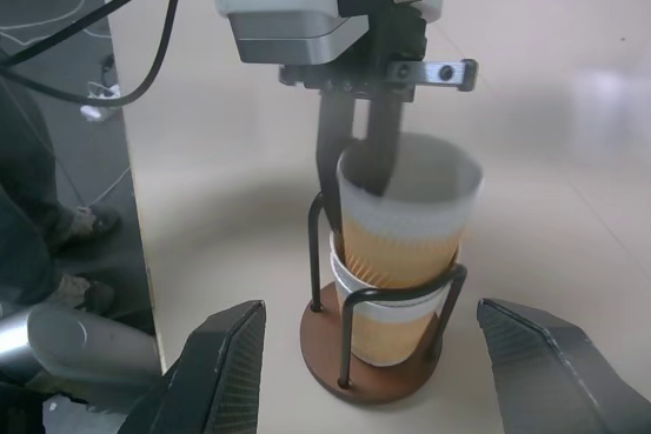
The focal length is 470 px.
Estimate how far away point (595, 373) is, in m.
0.068
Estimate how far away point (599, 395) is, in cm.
6.5
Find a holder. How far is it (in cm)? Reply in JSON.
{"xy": [353, 380], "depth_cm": 33.3}
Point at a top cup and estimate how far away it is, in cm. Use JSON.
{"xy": [403, 235], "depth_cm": 21.6}
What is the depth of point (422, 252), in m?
0.225
